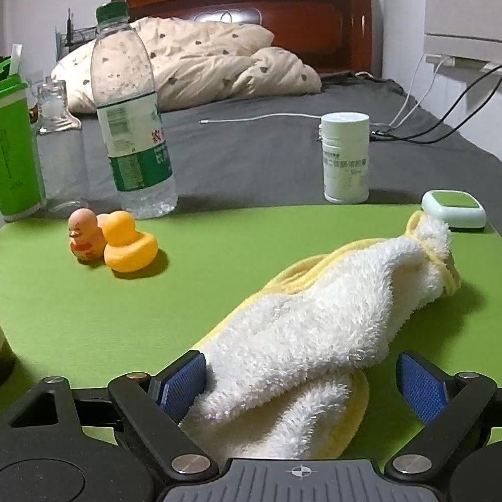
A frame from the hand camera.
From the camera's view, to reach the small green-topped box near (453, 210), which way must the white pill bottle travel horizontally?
right

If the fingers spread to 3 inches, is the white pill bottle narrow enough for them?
yep

